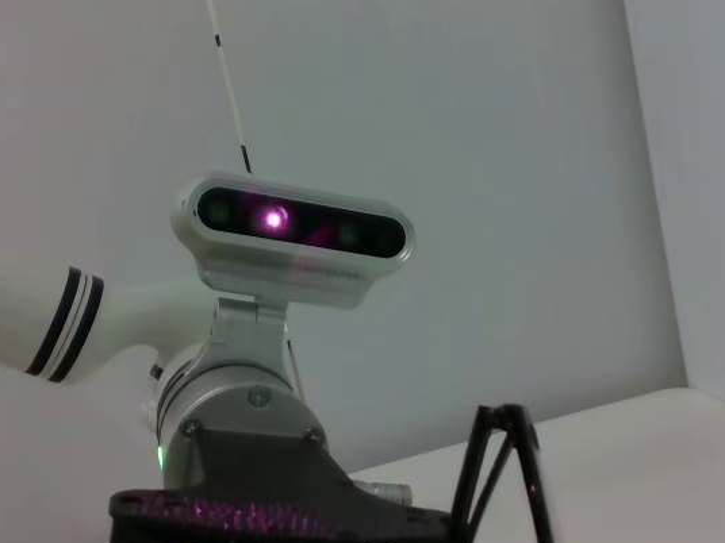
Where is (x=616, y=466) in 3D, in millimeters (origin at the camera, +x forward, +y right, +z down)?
(687, 210, 162)

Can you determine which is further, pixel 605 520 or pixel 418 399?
pixel 418 399

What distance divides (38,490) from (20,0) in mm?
393

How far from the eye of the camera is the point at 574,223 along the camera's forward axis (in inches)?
30.36

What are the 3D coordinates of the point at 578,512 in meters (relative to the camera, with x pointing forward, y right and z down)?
(0.623, 0.162, 0.181)

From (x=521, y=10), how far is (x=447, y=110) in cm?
10.7

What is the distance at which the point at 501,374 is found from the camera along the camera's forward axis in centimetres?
78.4

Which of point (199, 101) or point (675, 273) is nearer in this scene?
point (199, 101)

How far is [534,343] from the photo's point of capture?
2.585ft

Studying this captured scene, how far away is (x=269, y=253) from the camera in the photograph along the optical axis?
0.303 meters

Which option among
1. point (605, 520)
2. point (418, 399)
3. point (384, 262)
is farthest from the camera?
point (418, 399)

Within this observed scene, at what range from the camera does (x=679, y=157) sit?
71.9cm

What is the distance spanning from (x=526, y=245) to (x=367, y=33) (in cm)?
24.3

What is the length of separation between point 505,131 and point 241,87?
23.6cm

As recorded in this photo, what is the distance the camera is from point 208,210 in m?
0.299

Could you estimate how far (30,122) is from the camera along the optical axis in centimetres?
63.4

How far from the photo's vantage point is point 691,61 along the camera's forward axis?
664 millimetres

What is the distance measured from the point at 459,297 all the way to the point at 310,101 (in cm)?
22.5

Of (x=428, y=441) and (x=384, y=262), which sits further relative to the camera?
(x=428, y=441)

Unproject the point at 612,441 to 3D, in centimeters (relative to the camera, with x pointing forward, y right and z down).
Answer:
(73.6, 22.1, 15.0)

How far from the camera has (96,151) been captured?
64.9 cm

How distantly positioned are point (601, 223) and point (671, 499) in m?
0.267

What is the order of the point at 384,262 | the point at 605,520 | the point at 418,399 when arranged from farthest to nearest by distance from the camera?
1. the point at 418,399
2. the point at 605,520
3. the point at 384,262
